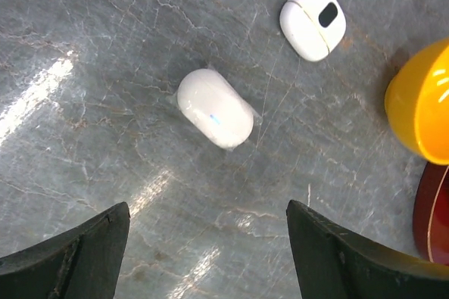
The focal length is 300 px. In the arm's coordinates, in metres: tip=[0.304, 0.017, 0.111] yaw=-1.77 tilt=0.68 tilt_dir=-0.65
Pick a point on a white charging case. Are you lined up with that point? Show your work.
White charging case: at (313, 20)
Where the gripper would land if lowered straight down: (167, 163)
Gap right in the image ~ 0.108 m
Gap up in the image ~ 0.107 m
Image right, in the arm's axes = (cos(yaw), sin(yaw)) = (cos(-1.77), sin(-1.77)) = (-0.198, -0.980)
Image up, in the arm's axes = (-sin(yaw), cos(yaw)) = (0.980, -0.198)
Move = gap right * image right + gap up * image up = 0.108 * (-0.198, -0.980) + 0.107 * (0.980, -0.198) = (0.083, -0.127) m
Target = tip + move = (0.304, 0.017) + (0.083, -0.127) = (0.387, -0.110) m
Length of the move = sqrt(0.083**2 + (-0.127)**2) = 0.152 m
Lined up (within 0.02 m)? 0.152 >= 0.02, so no
